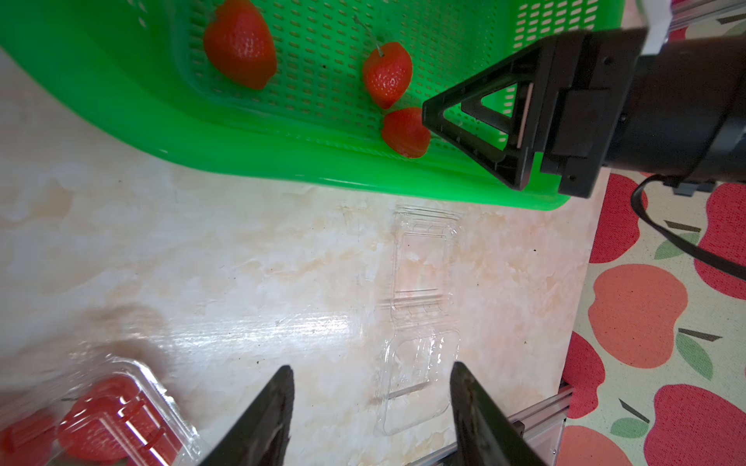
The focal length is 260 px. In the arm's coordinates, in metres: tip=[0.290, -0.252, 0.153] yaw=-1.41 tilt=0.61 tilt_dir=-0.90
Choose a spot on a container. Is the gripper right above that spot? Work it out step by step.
Container: at (102, 414)
Spot straight below the gripper: (279, 266)
Gap right in the image ≈ -0.104 m
Gap up in the image ≈ -0.051 m
Image right, in the arm's axes = (cos(yaw), sin(yaw)) = (cos(-1.41), sin(-1.41)) = (0.160, -0.987)
Image up, in the arm's axes = (-sin(yaw), cos(yaw)) = (0.987, 0.160)
Move = gap right × image right + gap up × image up = -0.104 × (0.160, -0.987) + (-0.051) × (0.987, 0.160) = (-0.067, 0.094) m
New position = tip + move = (0.290, -0.252) + (-0.067, 0.094) = (0.223, -0.158) m
Distance to move = √((-0.067)² + 0.094²) = 0.115 m
Lined up (within 0.02 m)? 0.115 ≥ 0.02, so no
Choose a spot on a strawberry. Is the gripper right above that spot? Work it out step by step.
Strawberry: at (239, 44)
Spot straight below the gripper: (279, 266)
Gap right in the image ≈ -0.021 m
Gap up in the image ≈ 0.136 m
Image right, in the arm's axes = (cos(yaw), sin(yaw)) = (cos(-1.41), sin(-1.41)) = (0.160, -0.987)
Image up, in the arm's axes = (-sin(yaw), cos(yaw)) = (0.987, 0.160)
Move = gap right × image right + gap up × image up = -0.021 × (0.160, -0.987) + 0.136 × (0.987, 0.160) = (0.131, 0.042) m
New position = tip + move = (0.290, -0.252) + (0.131, 0.042) = (0.421, -0.210) m
Distance to move = √(0.131² + 0.042²) = 0.138 m
Lined up (within 0.02 m)? 0.138 ≥ 0.02, so no
